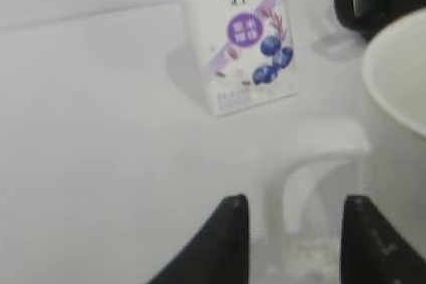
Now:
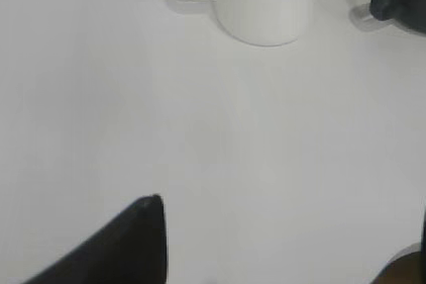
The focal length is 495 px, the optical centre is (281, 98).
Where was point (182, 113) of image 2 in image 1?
out of view
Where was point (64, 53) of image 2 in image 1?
out of view
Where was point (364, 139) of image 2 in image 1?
out of view
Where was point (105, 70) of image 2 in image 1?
out of view
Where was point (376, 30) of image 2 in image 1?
out of view
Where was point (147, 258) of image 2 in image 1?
on the gripper
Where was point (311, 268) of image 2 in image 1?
out of view
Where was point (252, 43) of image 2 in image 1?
out of view
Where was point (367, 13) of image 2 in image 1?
out of view
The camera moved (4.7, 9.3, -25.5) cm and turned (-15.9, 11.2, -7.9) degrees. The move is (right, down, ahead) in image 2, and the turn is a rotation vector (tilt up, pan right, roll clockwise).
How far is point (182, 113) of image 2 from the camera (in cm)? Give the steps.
Match in image 1: out of view, so can't triangulate
Estimated depth ≈ 36.2 cm
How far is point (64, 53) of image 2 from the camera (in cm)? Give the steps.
Match in image 1: out of view, so can't triangulate
Estimated depth ≈ 39.1 cm
